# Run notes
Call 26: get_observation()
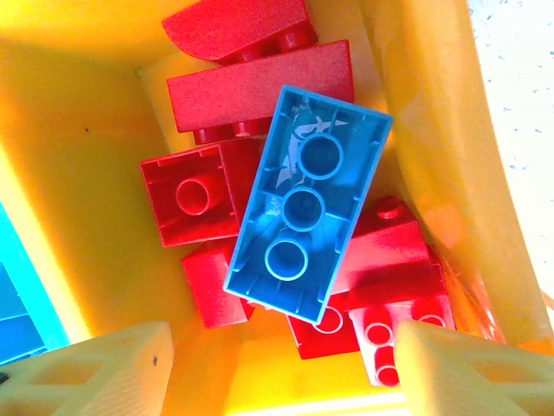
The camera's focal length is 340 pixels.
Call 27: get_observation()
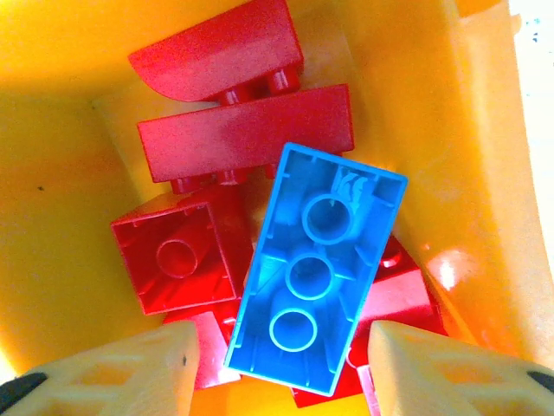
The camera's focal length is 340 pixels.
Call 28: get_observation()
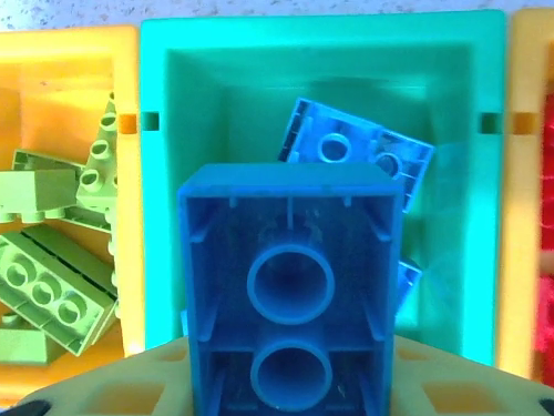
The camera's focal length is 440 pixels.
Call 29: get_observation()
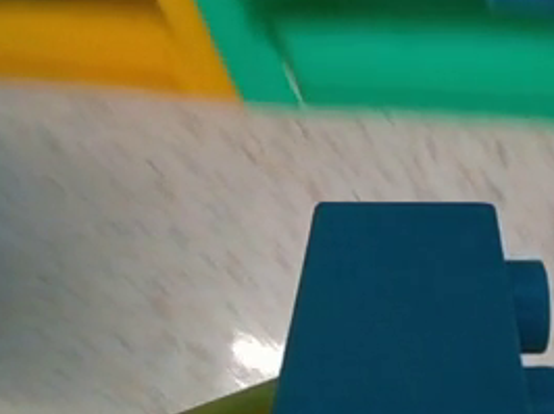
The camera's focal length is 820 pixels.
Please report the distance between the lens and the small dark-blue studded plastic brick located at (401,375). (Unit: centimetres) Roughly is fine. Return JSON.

{"value_cm": 7}

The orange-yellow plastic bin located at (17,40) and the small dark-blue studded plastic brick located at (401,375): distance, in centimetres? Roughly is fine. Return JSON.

{"value_cm": 18}

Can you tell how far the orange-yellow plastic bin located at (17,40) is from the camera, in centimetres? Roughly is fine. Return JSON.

{"value_cm": 22}

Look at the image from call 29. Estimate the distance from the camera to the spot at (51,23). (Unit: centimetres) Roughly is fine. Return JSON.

{"value_cm": 21}

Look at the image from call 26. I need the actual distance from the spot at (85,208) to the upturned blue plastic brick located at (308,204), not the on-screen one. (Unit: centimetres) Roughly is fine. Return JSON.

{"value_cm": 8}

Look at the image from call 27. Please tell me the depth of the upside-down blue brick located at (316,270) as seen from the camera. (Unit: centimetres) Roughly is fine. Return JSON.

{"value_cm": 9}

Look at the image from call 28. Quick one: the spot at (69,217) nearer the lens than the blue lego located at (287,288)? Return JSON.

{"value": false}

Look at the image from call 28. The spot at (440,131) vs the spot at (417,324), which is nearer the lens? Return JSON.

{"value": "spot at (440,131)"}

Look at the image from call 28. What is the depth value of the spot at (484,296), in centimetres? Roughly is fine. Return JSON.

{"value_cm": 14}

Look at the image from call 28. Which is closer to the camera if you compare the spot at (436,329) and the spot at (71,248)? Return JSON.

{"value": "spot at (436,329)"}

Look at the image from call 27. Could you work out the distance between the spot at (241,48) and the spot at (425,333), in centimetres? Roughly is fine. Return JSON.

{"value_cm": 9}

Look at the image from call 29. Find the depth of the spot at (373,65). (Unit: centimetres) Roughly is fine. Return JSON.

{"value_cm": 19}

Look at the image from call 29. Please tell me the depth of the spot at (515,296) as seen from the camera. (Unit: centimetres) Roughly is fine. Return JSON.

{"value_cm": 8}

